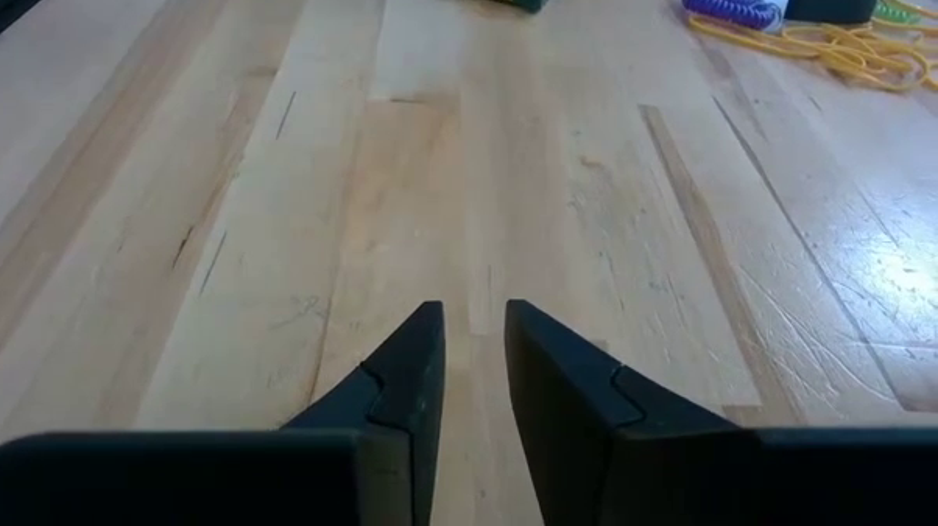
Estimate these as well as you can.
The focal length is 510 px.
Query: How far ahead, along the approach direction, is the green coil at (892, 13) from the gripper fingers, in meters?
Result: 0.270 m
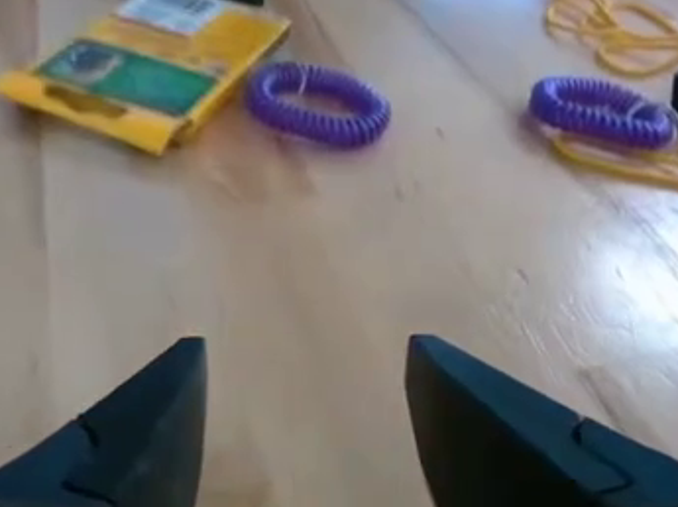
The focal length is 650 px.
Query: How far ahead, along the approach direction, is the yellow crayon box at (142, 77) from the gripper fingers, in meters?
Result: 0.151 m
